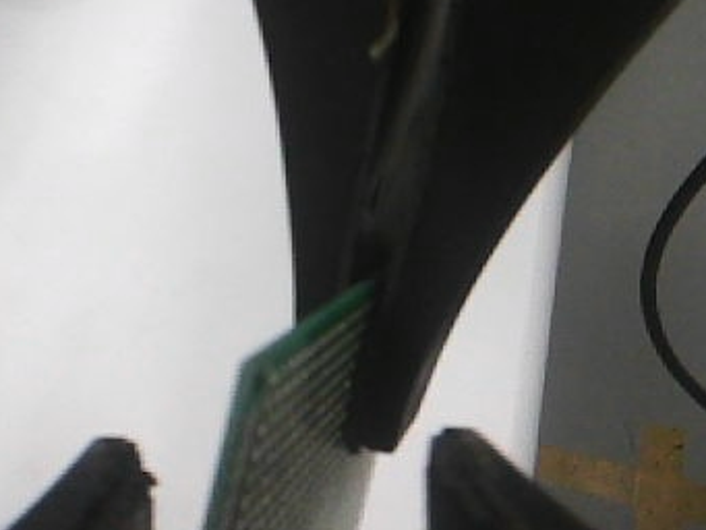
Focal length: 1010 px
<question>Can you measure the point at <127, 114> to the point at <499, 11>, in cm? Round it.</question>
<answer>25 centimeters</answer>
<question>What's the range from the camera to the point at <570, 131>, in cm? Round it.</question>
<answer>11 centimeters</answer>
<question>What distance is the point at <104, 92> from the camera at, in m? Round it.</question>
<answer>0.35 meters</answer>
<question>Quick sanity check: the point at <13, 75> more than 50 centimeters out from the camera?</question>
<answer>No</answer>
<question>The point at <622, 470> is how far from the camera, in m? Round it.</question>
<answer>1.07 meters</answer>
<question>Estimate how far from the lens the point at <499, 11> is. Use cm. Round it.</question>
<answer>11 centimeters</answer>
